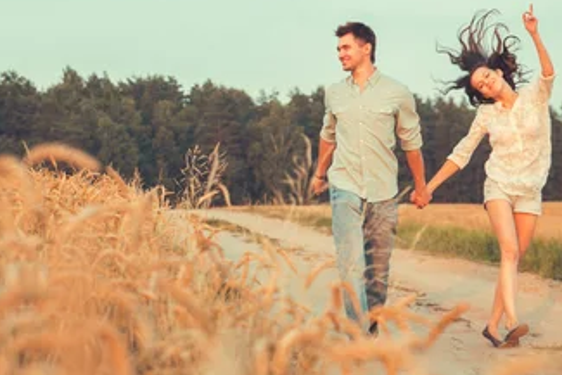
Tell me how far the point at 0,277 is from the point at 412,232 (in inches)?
745

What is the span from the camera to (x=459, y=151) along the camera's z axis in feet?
25.0

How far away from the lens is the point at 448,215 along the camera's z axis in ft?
94.2

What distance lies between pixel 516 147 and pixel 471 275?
20.1 feet

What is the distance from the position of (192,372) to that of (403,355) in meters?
0.69

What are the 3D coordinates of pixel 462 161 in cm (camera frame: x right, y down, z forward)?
(180, -26, 752)

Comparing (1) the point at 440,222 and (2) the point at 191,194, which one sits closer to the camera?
(2) the point at 191,194

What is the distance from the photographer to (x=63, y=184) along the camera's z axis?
23.9 ft

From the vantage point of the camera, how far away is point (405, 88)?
22.8ft

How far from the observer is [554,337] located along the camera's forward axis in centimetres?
794

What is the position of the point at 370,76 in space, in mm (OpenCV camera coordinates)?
(825, -1018, 6924)

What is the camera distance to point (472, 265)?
48.0 ft

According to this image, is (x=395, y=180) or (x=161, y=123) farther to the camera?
(x=161, y=123)

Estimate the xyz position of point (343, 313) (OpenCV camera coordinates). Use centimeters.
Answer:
(21, 42, 253)

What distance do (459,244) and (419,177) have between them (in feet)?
33.9

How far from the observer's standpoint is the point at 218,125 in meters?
78.6

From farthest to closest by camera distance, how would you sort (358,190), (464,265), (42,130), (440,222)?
(42,130), (440,222), (464,265), (358,190)

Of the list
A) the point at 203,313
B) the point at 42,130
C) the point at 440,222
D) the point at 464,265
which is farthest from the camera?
the point at 42,130

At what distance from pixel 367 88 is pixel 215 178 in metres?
1.68

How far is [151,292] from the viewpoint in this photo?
2.30 meters

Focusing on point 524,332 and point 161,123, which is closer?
point 524,332

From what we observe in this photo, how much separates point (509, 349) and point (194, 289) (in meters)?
4.39

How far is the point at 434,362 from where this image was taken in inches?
250
